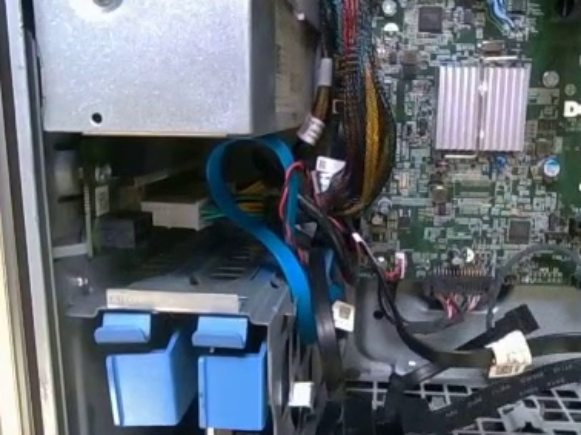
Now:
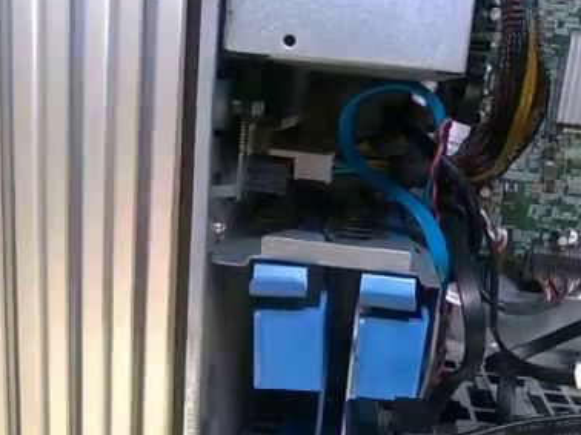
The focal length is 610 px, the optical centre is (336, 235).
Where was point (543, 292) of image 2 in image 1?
[445, 310]
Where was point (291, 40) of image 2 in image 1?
[98, 118]
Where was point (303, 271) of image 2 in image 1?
[146, 317]
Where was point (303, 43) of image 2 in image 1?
[109, 120]
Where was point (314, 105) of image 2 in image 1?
[189, 156]
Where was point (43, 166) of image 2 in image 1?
out of view
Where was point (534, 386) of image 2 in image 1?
[442, 401]
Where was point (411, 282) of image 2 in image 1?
[242, 321]
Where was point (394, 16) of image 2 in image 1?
[183, 89]
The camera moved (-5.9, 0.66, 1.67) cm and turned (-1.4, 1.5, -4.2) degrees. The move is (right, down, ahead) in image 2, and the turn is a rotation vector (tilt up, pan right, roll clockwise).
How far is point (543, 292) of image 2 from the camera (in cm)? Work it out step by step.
In image 1: (445, 310)
Lens distortion: small
Corrected for the turn = (445, 310) rotated by (1.4, -1.5, 4.2) degrees = (423, 302)
Shift in x = 423 - 543 = -120 px
Pixels from centre = 423 - 336 = 87 px
Depth = (focal length * move right - pixels from centre * move ahead) / shift = (610 * (-5.9) - 87 * 1.67) / (-120) = (-3599 - 145.29) / (-120) = -3744.29 / (-120) = 31.2 cm
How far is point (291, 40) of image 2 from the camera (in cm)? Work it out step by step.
In image 1: (98, 118)
Lens distortion: small
Corrected for the turn = (98, 118) rotated by (1.4, -1.5, 4.2) degrees = (88, 83)
Shift in x = 88 - 291 = -203 px
Pixels from centre = 88 - 336 = -248 px
Depth = (focal length * move right - pixels from centre * move ahead) / shift = (610 * (-5.9) - (-248) * 1.67) / (-203) = (-3599 - (-414.16)) / (-203) = -3184.84 / (-203) = 15.7 cm
